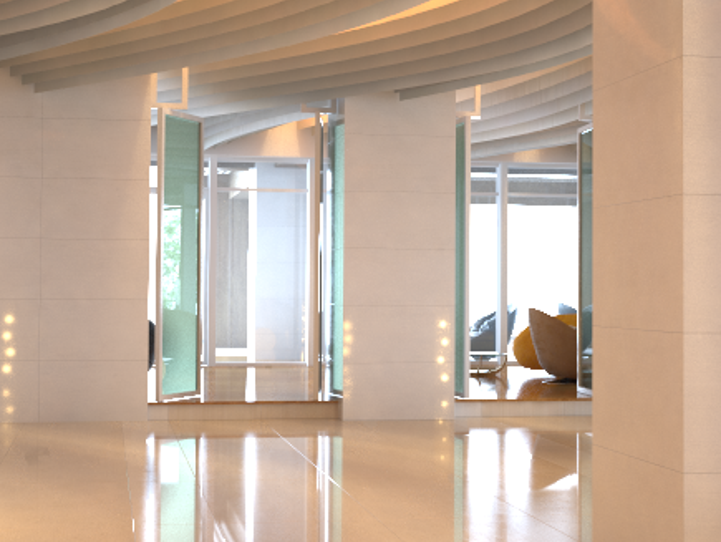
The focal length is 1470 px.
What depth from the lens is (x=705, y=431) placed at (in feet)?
21.6

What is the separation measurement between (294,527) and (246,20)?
17.2 feet

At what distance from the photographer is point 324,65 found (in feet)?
50.7

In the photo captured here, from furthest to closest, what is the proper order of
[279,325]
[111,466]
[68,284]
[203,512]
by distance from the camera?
1. [279,325]
2. [68,284]
3. [111,466]
4. [203,512]

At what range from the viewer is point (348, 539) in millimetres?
8486

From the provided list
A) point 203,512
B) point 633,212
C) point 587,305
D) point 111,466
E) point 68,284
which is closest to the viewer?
point 633,212

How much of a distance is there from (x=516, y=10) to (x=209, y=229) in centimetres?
1155

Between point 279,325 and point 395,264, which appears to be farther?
point 279,325

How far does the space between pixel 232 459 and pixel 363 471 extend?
1.33 m

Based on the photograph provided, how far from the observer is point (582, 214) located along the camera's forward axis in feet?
57.9

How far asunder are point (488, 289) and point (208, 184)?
4.89m

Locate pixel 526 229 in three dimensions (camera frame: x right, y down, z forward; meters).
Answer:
(2.75, -0.69, 24.34)

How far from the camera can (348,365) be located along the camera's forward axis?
1601 cm

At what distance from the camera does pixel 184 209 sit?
16.6m

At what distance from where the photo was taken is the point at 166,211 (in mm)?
16160

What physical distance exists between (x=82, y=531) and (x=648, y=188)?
400cm

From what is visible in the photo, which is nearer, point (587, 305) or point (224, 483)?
point (224, 483)

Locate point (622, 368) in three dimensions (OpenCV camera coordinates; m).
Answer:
(1.31, 0.49, 7.34)

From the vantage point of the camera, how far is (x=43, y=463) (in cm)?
1209

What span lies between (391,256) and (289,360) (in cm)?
784

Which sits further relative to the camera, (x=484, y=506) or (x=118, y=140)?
(x=118, y=140)

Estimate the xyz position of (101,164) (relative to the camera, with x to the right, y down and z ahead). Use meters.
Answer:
(-2.78, -1.14, 15.87)

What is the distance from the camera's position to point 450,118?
639 inches
